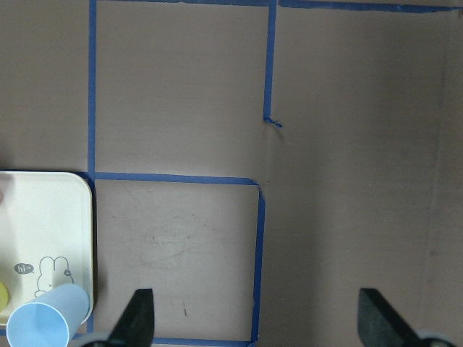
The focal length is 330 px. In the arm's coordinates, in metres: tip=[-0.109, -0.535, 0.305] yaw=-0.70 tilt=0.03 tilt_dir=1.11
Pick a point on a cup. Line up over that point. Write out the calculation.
Cup: at (45, 322)
Where the gripper would land: (243, 198)
Gap right in the picture: about -0.272 m
Gap up in the picture: about -0.165 m
Picture right, in the arm's axes = (cos(yaw), sin(yaw)) = (cos(-0.70), sin(-0.70)) = (0.765, -0.644)
Picture up, in the arm's axes = (-sin(yaw), cos(yaw)) = (0.644, 0.765)
Move = gap right * picture right + gap up * picture up = -0.272 * (0.765, -0.644) + (-0.165) * (0.644, 0.765) = (-0.314, 0.049) m
Target = tip + move = (-0.109, -0.535) + (-0.314, 0.049) = (-0.423, -0.486) m
Distance to move = sqrt((-0.314)^2 + 0.049^2) = 0.318 m
Lined up before moving (within 0.02 m)? 0.318 >= 0.02, so no
